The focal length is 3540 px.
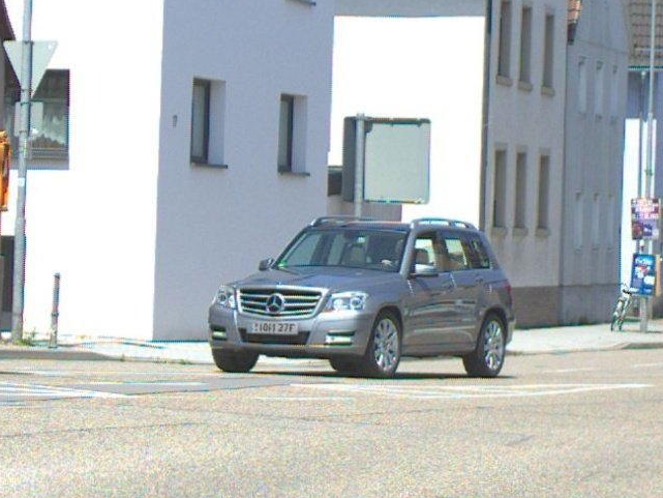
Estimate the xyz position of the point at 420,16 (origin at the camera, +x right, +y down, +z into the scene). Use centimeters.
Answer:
(168, -440, 6761)

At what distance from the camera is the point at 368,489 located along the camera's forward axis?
60.3 ft

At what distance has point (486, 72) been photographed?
221 feet

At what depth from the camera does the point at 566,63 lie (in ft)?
235

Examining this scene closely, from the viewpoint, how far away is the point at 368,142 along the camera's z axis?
6779 centimetres

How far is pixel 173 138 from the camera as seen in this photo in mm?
48637

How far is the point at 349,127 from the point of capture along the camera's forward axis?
5682 cm

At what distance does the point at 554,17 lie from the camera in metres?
70.4

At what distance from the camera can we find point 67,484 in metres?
17.4

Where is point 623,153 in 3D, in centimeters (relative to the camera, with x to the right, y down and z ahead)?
(642, -208, 7855)

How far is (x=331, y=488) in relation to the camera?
60.8ft
